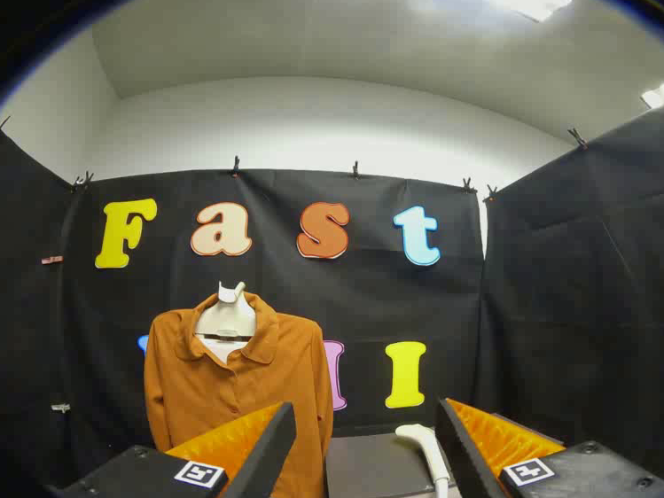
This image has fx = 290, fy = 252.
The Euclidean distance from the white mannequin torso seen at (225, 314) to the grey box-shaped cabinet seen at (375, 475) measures 52 cm.
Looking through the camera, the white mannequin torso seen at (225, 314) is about 60 cm away.
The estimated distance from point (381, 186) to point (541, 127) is 199 cm.
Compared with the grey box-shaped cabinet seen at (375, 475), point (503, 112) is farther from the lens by 145 cm.
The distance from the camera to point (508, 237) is 105 cm.
